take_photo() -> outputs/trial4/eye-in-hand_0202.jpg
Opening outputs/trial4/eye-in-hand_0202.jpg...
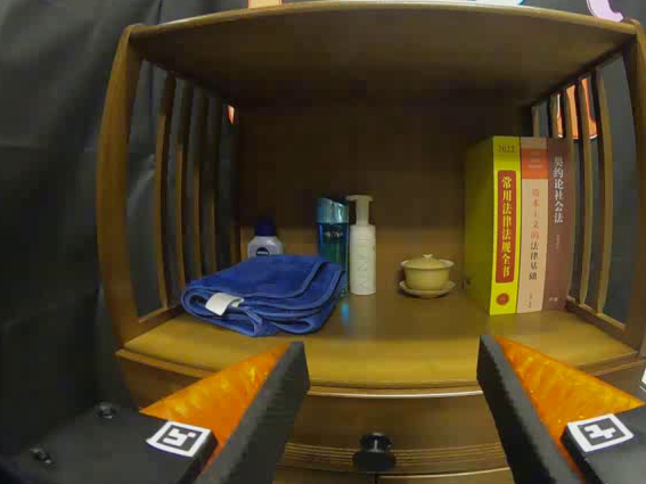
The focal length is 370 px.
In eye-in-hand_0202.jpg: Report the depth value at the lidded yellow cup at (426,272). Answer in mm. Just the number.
576
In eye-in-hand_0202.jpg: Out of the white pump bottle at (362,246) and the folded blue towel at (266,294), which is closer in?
folded blue towel
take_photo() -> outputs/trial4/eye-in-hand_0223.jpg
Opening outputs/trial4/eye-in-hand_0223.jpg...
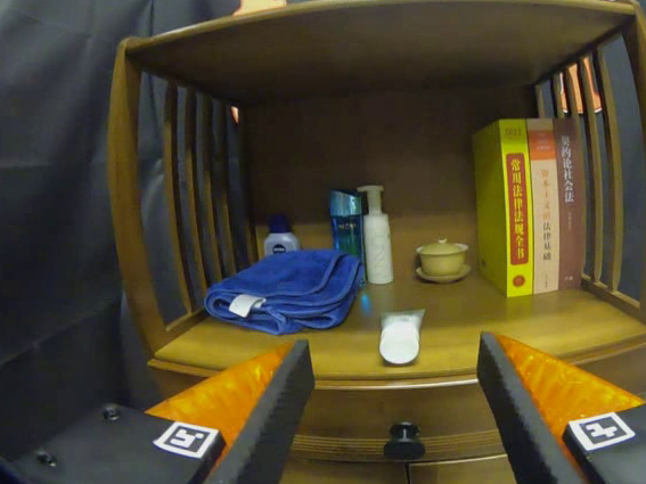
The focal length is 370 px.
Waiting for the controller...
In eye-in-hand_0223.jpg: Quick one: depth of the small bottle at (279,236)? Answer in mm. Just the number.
642
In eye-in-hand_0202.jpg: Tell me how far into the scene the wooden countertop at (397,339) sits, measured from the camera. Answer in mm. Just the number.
438
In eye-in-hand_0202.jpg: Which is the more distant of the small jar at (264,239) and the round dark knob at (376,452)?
small jar
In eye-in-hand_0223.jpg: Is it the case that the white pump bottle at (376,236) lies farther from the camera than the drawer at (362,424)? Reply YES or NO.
YES
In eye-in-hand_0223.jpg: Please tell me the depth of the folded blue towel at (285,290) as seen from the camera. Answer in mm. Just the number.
451
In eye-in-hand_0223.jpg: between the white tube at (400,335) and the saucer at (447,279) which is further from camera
saucer
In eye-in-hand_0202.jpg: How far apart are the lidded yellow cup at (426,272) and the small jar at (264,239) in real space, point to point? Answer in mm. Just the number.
286
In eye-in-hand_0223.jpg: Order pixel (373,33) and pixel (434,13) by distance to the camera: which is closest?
pixel (434,13)
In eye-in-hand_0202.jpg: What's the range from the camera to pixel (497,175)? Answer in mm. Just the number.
466
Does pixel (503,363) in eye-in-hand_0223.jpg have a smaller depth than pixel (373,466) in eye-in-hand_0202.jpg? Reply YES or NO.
YES
